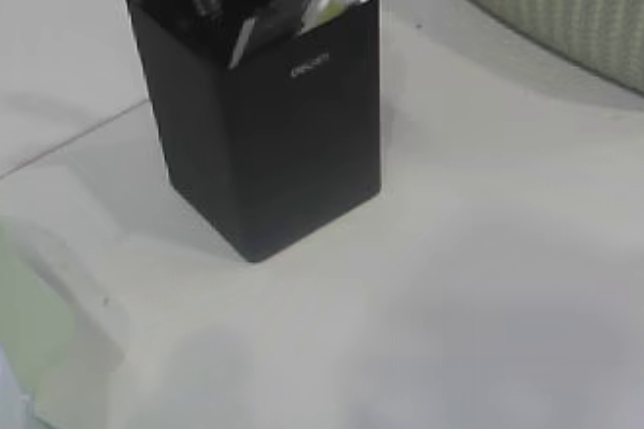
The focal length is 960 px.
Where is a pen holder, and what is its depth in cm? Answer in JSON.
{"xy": [269, 138], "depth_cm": 38.2}
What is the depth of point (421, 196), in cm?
44.4
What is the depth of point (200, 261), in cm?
43.5
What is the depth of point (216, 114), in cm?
36.7
